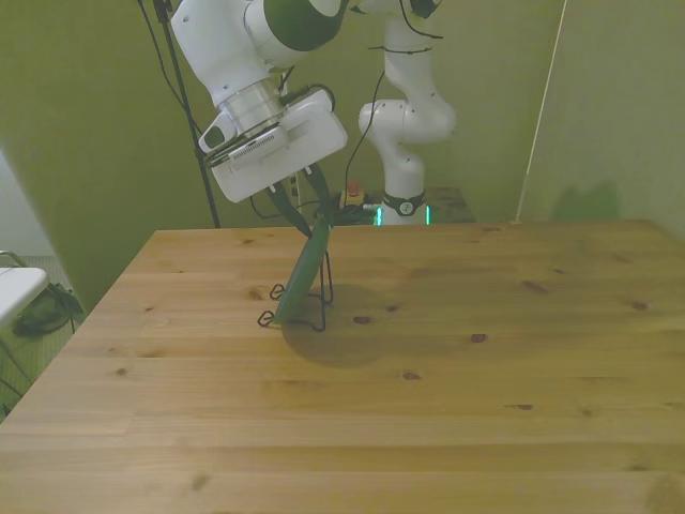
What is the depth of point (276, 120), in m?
0.56
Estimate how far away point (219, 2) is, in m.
0.51
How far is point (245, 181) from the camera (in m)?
0.61
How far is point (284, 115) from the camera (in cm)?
55.9
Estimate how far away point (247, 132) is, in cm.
56.3
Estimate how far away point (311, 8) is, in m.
0.49
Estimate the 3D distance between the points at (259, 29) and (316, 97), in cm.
11.0
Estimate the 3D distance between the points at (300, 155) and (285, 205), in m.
0.08
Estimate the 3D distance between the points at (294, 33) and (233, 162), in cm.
19.1
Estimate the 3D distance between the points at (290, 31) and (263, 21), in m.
0.04
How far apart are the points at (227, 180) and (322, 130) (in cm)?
16.1
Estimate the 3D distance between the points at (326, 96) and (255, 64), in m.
0.10
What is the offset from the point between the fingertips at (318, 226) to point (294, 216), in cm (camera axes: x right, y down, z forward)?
-3.5, -1.4, -1.2
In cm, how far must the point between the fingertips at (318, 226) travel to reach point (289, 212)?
5.0
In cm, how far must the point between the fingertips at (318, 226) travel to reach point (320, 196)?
5.3
